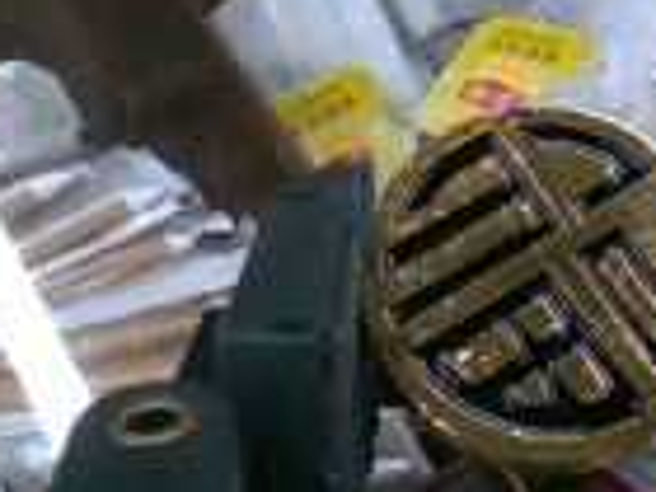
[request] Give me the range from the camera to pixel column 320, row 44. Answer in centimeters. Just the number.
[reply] 20.7
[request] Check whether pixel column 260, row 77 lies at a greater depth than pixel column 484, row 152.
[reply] Yes.
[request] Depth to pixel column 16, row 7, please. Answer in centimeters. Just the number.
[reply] 20.4
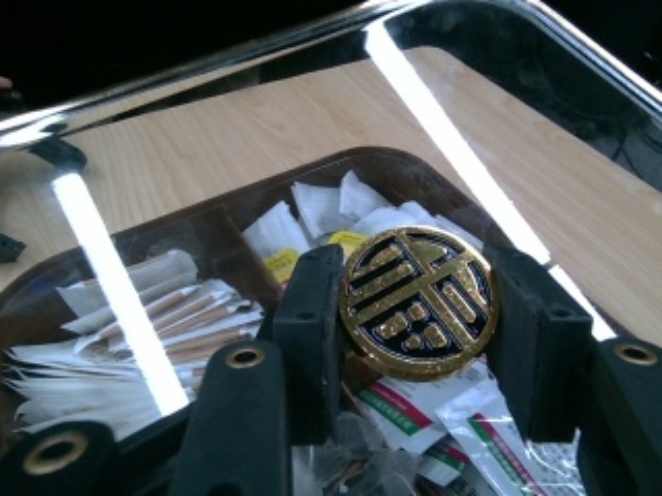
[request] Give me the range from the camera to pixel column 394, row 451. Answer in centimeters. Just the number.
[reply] 17.8
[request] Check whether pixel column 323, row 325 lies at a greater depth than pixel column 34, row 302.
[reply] No.
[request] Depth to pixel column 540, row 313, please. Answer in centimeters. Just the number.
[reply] 7.1
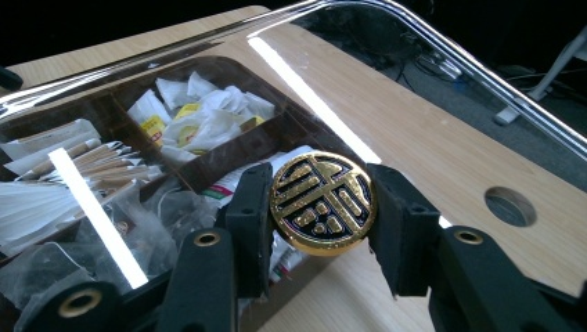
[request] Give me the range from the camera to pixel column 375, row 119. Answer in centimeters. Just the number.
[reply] 38.2
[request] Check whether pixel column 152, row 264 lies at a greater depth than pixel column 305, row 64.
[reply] No.
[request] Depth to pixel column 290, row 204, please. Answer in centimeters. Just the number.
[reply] 9.1
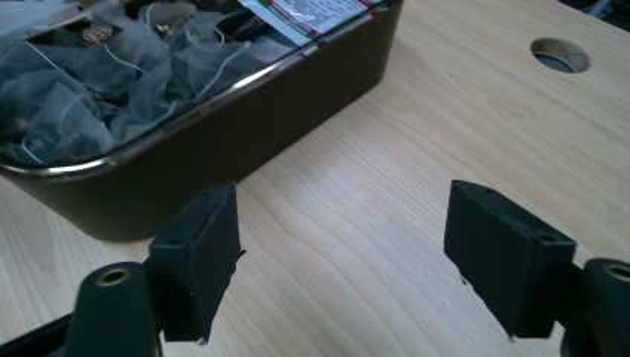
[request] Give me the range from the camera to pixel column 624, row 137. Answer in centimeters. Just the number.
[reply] 23.4
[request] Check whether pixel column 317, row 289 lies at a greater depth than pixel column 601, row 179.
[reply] No.
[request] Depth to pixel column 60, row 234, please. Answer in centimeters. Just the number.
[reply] 17.6
